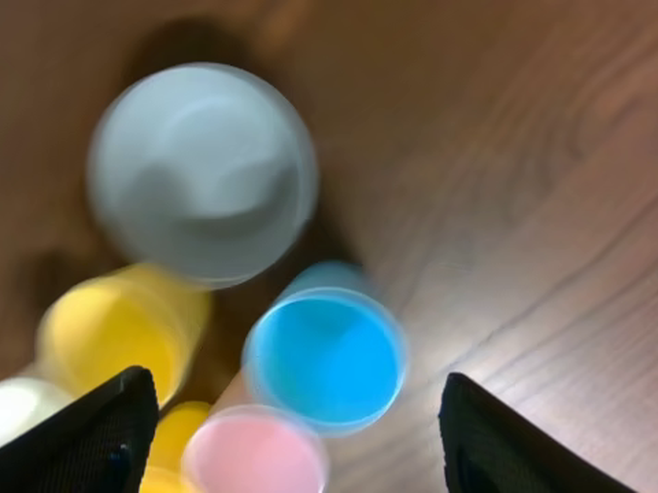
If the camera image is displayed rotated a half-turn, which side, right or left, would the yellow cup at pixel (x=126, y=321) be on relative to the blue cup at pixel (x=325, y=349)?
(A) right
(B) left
(A)
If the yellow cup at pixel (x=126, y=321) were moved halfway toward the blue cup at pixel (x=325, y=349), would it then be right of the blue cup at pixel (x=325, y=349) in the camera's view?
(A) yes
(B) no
(B)
